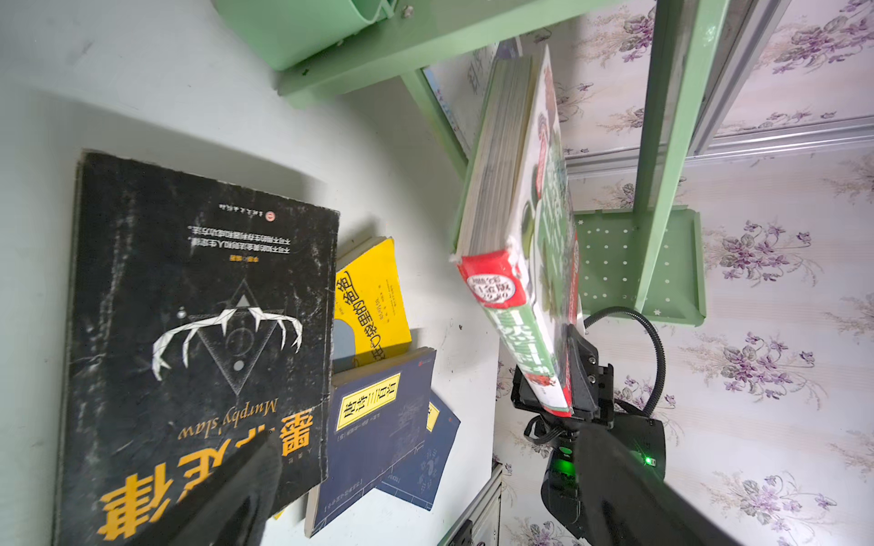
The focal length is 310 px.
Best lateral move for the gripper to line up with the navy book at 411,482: left.
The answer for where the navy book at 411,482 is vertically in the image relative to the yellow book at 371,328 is down.
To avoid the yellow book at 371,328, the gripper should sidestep right.
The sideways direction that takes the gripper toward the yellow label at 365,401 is left.
